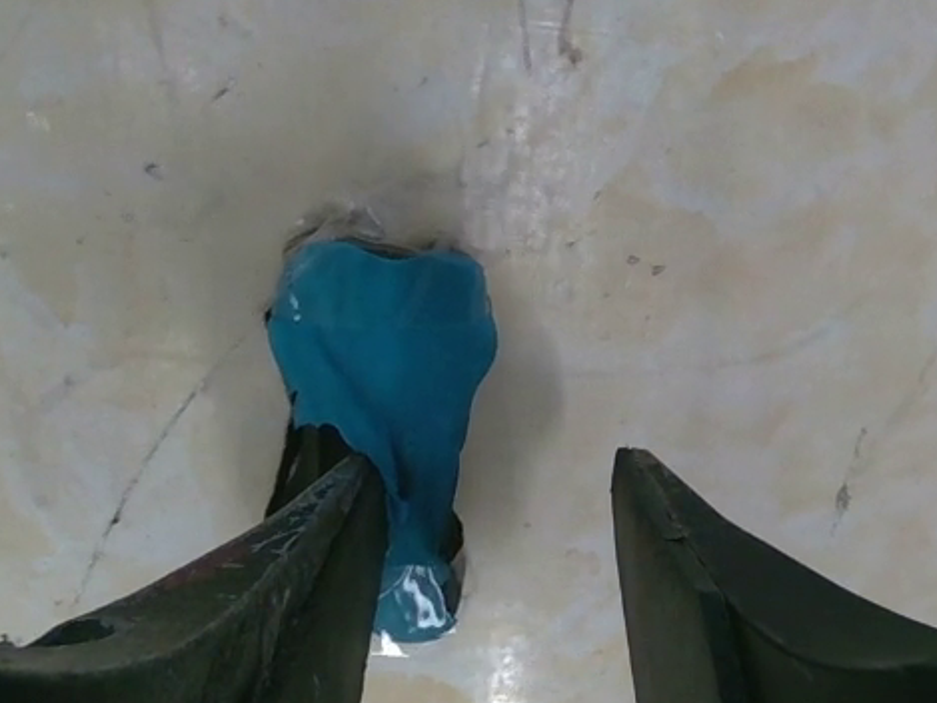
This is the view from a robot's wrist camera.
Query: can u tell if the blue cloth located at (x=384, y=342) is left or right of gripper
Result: Left for the blue cloth located at (x=384, y=342).
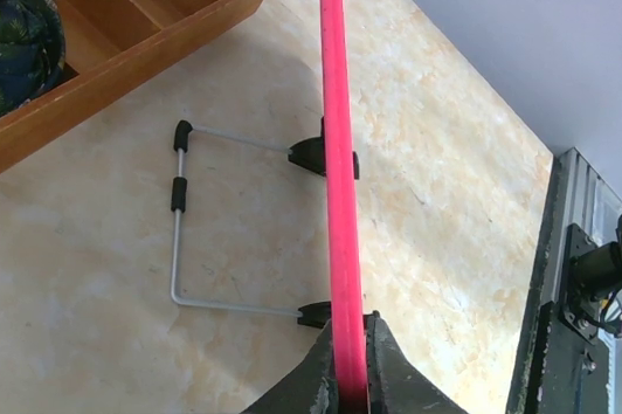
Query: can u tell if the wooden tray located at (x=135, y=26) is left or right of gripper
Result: Left for the wooden tray located at (x=135, y=26).
